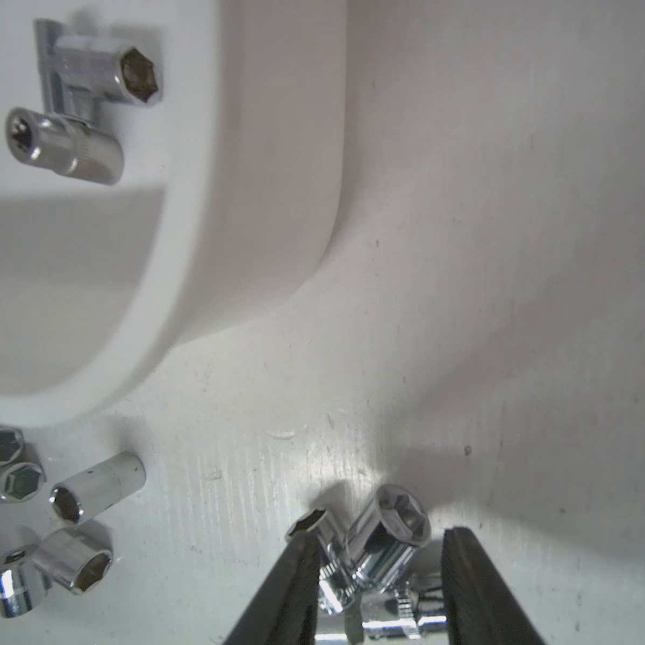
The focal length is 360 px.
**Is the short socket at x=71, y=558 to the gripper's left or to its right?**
left

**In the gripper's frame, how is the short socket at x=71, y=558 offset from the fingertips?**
4.9 inches left, 2.4 inches down, 1.4 inches forward

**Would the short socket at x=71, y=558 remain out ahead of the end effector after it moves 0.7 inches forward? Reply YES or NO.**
YES

